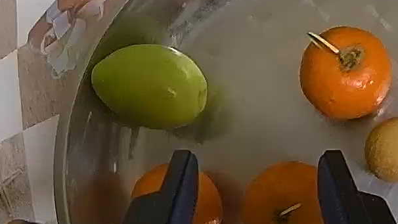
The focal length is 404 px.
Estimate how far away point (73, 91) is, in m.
0.185
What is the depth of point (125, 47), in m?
0.181
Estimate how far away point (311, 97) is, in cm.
15.7
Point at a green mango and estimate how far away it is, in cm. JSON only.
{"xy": [150, 85], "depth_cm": 16.8}
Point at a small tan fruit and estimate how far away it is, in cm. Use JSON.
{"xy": [396, 149], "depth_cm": 14.1}
